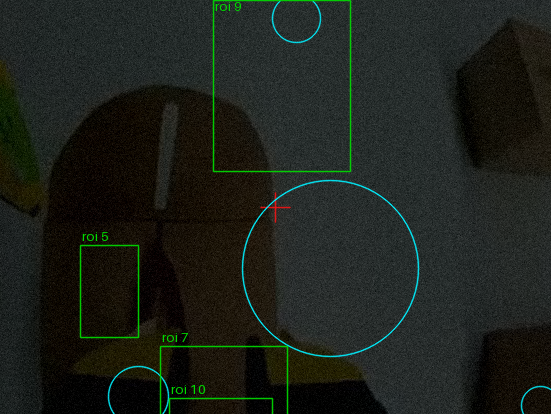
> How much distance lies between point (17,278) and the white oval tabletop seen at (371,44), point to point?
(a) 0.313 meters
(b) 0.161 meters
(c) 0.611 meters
a
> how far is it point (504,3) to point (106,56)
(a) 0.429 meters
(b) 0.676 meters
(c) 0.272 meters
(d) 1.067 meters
a
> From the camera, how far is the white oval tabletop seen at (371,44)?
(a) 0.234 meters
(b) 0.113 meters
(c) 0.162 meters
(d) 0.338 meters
d
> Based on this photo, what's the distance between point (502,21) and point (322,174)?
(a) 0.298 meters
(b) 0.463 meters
a
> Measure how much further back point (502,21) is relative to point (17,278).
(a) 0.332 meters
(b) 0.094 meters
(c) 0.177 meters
c
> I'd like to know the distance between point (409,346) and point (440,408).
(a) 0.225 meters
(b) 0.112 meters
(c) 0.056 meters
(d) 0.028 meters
c
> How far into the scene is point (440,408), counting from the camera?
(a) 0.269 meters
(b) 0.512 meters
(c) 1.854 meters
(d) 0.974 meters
a
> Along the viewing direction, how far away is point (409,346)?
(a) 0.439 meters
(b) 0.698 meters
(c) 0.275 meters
c
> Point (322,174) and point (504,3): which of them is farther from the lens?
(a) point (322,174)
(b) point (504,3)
b
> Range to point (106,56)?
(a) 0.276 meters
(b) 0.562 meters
a
